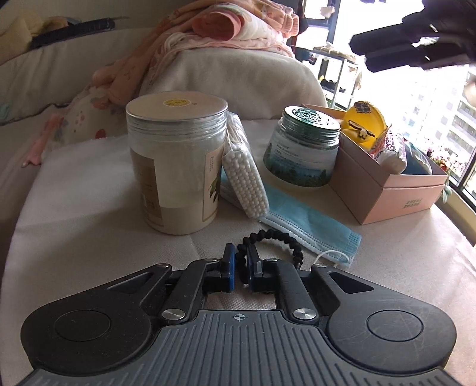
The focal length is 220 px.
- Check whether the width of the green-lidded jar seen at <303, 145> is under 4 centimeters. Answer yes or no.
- No
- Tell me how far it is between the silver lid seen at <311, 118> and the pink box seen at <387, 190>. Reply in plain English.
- I get 11.0 centimeters.
